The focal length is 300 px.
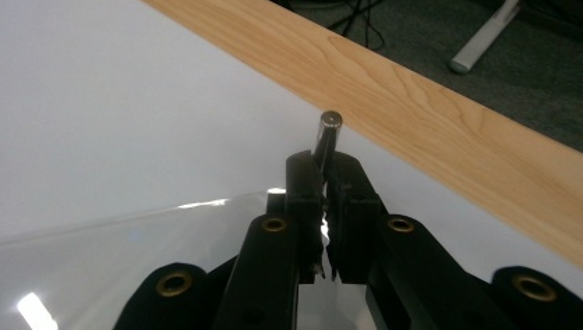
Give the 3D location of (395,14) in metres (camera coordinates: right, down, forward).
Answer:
(0.453, -0.657, 1.315)

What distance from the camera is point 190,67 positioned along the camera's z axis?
191mm

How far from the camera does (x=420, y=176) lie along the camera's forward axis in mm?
153

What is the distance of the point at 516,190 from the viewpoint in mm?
171

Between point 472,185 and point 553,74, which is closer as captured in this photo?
point 472,185

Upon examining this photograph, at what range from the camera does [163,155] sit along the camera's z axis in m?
0.157

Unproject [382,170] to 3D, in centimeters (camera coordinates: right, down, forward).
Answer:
(4.6, 0.3, 15.4)

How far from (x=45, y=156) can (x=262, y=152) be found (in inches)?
4.43

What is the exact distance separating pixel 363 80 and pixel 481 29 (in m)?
1.311

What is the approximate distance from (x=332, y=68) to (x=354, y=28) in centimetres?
117.9

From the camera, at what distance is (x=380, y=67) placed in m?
0.222

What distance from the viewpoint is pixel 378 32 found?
124.9 centimetres

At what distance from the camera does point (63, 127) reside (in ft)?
0.540

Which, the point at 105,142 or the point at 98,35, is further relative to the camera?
the point at 98,35

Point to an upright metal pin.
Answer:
(329, 126)

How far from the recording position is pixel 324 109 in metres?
0.200

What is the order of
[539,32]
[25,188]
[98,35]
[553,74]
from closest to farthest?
[25,188]
[98,35]
[553,74]
[539,32]

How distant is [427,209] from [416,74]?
0.118m
